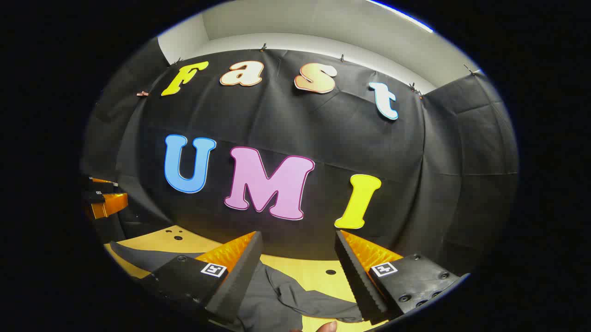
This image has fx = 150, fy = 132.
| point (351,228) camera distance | 66.6 cm |
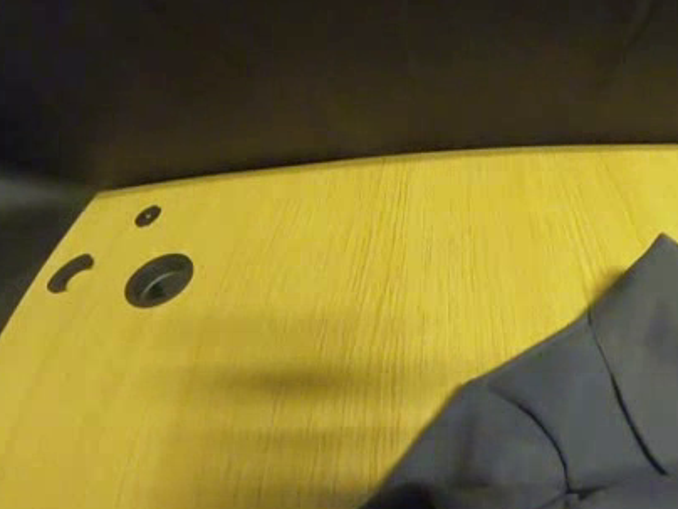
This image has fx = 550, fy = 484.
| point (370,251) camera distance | 32.8 cm |
